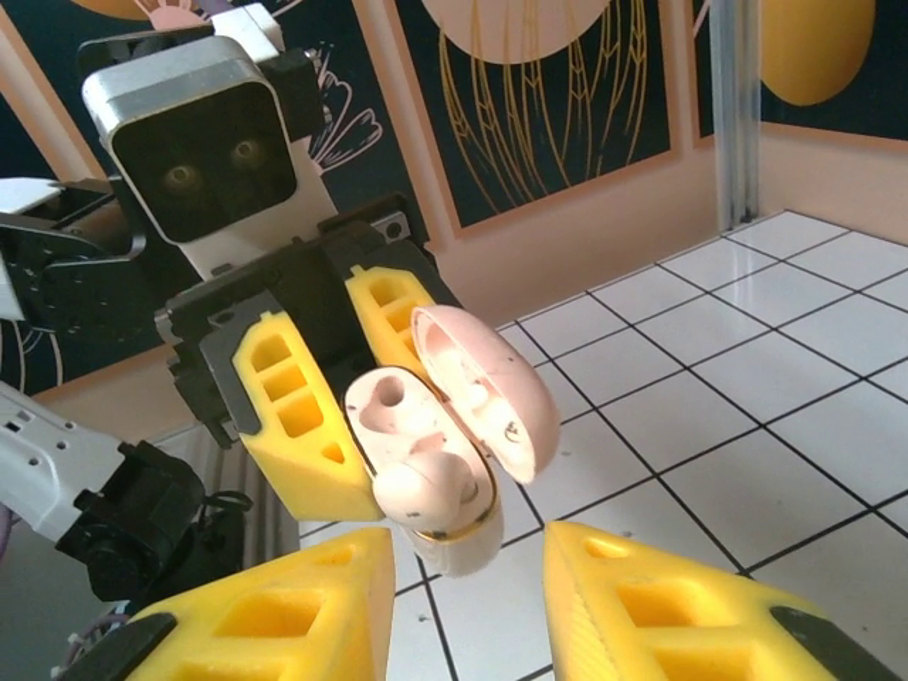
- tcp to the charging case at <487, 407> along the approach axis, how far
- Still 3.7 centimetres.
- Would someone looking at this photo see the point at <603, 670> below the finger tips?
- Yes.
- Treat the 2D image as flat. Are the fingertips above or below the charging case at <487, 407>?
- The fingertips appear below the charging case at <487, 407> in the 2D image.
